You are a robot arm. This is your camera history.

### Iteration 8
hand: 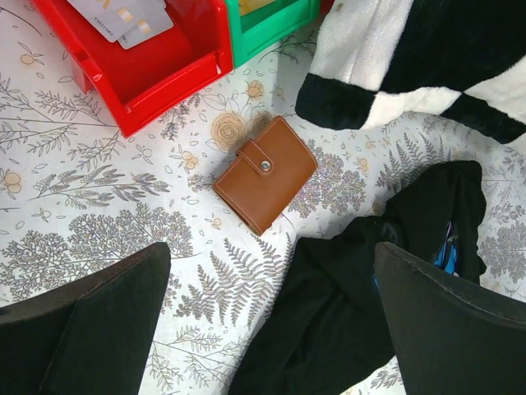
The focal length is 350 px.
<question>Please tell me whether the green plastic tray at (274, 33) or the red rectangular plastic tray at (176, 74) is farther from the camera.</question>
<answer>green plastic tray</answer>
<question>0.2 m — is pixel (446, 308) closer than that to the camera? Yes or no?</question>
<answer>Yes.</answer>
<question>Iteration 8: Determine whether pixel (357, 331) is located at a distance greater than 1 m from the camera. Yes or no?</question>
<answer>No.</answer>
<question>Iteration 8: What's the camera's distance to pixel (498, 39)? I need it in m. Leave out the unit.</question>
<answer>0.328</answer>

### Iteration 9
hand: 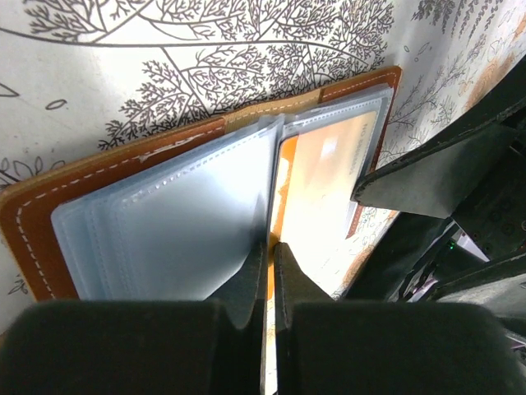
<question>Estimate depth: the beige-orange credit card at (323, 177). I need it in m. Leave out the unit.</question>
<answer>0.148</answer>
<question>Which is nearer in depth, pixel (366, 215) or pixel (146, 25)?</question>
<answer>pixel (146, 25)</answer>
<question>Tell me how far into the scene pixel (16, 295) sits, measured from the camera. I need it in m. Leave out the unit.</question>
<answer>0.090</answer>

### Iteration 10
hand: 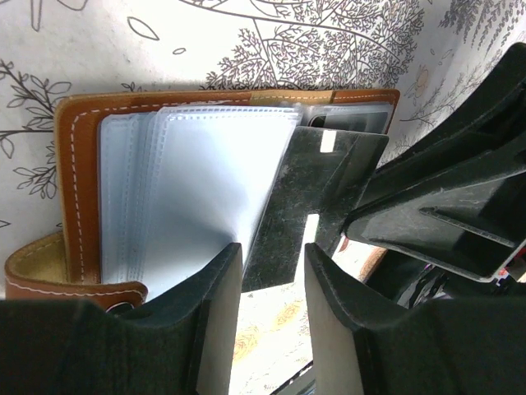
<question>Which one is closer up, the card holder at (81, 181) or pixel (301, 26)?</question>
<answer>card holder at (81, 181)</answer>
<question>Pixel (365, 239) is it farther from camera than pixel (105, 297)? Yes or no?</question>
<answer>Yes.</answer>
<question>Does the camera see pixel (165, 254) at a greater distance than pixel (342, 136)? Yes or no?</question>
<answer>No.</answer>
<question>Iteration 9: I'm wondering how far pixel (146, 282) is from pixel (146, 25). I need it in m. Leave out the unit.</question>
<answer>0.068</answer>
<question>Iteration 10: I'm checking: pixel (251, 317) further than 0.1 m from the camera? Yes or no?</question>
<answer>Yes.</answer>
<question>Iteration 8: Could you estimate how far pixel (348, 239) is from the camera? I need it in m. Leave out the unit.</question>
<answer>0.385</answer>
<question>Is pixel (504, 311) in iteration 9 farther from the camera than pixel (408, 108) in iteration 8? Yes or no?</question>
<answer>No.</answer>
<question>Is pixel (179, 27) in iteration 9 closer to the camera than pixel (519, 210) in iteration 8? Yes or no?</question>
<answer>Yes.</answer>
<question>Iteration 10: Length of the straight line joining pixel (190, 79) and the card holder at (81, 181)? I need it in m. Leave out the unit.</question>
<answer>0.042</answer>
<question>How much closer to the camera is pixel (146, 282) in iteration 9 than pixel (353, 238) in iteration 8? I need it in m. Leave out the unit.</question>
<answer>0.280</answer>
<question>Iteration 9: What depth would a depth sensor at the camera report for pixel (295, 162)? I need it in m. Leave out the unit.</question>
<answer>0.127</answer>
